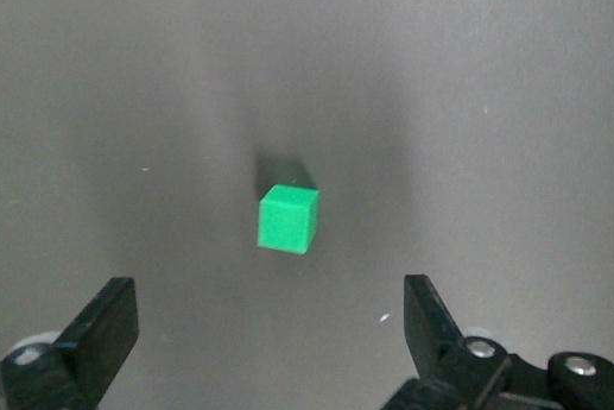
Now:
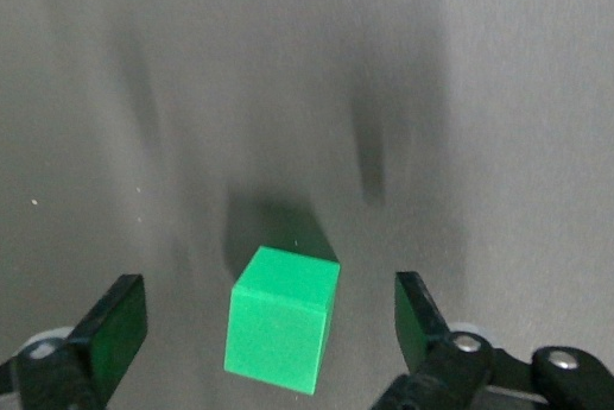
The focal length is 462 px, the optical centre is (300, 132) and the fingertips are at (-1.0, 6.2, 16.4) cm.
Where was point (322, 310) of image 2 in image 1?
[306, 208]
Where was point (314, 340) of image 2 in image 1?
[303, 223]
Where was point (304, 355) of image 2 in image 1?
[300, 230]
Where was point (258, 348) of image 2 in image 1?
[275, 229]
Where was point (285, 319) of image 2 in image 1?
[288, 213]
